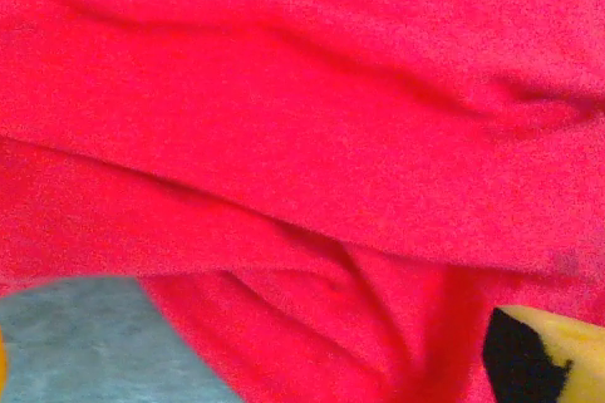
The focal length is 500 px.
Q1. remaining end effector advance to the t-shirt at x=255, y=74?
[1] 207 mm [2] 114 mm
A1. [2]

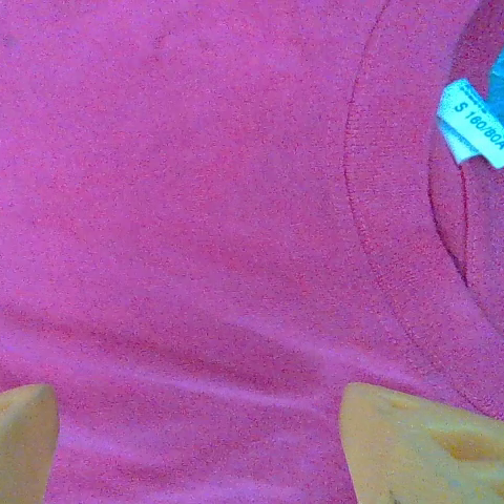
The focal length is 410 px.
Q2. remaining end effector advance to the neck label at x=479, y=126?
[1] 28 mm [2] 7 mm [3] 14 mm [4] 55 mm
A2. [4]

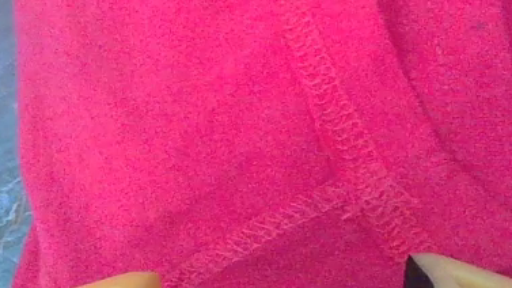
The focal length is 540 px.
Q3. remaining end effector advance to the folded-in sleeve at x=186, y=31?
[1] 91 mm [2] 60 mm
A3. [2]

